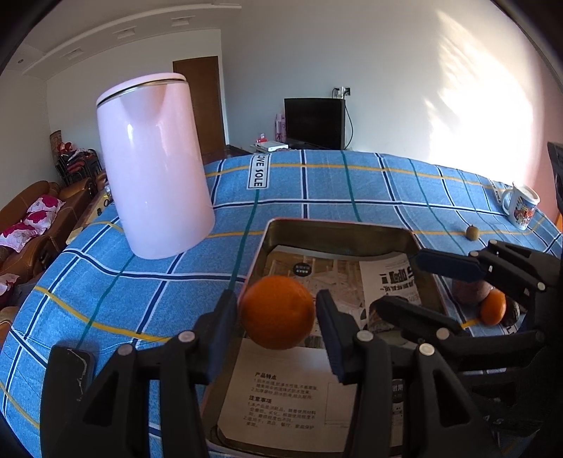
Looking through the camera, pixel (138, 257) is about 24.5cm away.
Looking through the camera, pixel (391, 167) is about 35.5cm away.
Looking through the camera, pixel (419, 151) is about 105.0cm away.
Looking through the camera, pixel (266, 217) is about 30.5cm away.
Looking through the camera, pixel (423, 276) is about 15.7cm away.
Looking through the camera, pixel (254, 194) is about 34.4cm away.
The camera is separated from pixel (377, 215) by 29.9cm.
